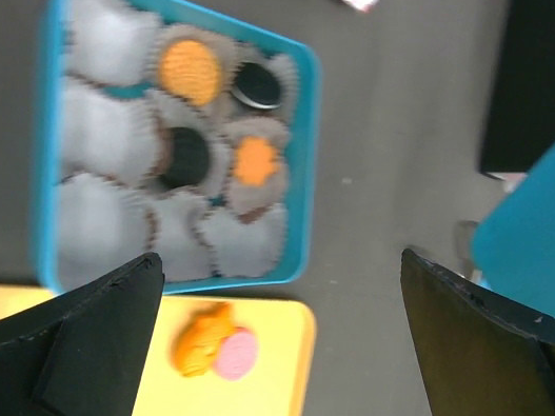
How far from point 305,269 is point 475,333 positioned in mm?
319

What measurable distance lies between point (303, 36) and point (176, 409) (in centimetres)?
34.3

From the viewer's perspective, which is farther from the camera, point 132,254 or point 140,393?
point 140,393

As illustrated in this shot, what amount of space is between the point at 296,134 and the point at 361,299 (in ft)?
0.726

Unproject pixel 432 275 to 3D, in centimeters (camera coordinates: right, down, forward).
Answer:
(4.4, 1.9, 11.7)

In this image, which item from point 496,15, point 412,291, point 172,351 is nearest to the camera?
point 412,291

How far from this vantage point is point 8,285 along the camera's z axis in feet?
0.811

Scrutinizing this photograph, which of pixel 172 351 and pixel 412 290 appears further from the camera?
pixel 172 351

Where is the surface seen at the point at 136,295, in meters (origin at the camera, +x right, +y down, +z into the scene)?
(-0.042, 0.026, 0.122)

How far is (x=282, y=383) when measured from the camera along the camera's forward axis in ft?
1.299

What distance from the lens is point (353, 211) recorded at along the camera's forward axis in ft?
1.457

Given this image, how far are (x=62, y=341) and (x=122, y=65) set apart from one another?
23.0 cm

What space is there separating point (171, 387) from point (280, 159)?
8.01 inches

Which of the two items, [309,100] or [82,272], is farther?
[309,100]

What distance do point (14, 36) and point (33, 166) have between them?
0.257ft

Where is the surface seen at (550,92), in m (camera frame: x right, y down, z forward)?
(0.370, -0.157, 0.553)

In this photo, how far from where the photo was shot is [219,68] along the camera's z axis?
0.308 meters

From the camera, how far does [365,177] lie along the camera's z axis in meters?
0.453

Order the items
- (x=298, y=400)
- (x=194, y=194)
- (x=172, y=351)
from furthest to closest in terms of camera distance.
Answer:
(x=298, y=400)
(x=172, y=351)
(x=194, y=194)

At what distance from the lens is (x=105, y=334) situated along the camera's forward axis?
0.102 m

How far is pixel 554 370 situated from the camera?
0.210 ft

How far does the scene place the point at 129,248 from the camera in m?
0.281

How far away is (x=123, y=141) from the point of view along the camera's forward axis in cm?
28.6
